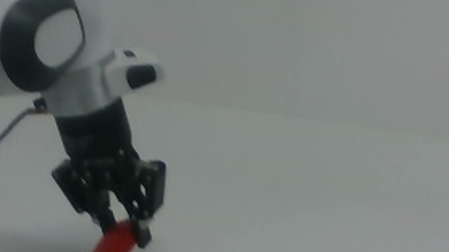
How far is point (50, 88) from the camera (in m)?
0.988
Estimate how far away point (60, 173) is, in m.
1.088
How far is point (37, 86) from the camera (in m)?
0.911
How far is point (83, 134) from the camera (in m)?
1.010
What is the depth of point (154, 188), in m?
1.035
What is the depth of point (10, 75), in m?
0.884
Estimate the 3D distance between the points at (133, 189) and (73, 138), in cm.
9.7
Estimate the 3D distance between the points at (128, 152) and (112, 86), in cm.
8.1
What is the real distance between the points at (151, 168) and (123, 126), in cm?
5.3
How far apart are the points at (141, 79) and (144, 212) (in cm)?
14.6
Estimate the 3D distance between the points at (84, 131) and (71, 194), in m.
0.112
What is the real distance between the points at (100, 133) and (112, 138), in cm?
1.4
